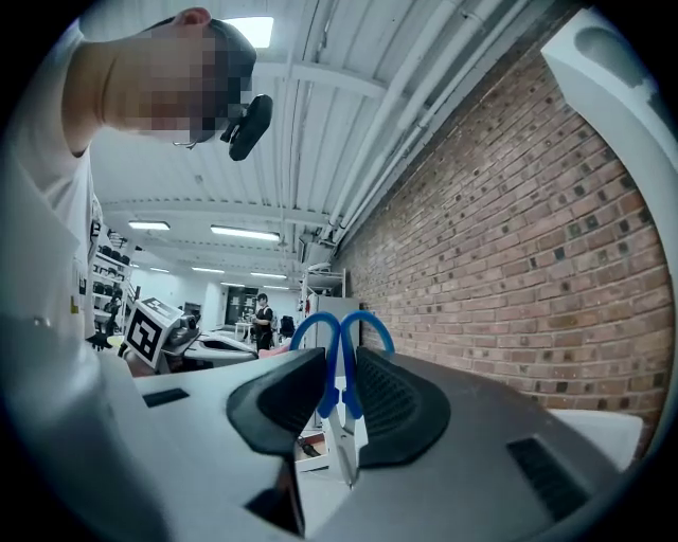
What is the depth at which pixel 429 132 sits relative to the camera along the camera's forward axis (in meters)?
0.92

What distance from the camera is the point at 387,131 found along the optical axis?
1.05 metres

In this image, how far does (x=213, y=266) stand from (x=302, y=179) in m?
3.96

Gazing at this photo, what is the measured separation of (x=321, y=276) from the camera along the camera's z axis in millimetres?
2394

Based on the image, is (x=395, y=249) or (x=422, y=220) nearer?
(x=422, y=220)

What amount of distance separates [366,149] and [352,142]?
45.7 centimetres

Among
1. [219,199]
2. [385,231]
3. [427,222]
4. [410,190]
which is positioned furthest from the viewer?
[219,199]

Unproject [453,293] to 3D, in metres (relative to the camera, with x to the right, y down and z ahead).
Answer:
(0.618, 0.129, 0.767)

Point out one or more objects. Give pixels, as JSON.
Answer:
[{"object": "scissors", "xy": [341, 355]}]

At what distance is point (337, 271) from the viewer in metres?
3.16

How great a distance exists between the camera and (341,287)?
2.60m

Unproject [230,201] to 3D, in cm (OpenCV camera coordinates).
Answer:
(-178.8, -111.2, 218.7)

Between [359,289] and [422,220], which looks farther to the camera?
[359,289]

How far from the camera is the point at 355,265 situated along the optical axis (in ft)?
7.46

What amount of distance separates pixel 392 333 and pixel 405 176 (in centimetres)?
139.6

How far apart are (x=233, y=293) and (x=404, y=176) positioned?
16.574ft

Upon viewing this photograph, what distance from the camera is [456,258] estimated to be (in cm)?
77.6

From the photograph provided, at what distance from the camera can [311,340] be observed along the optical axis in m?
1.61
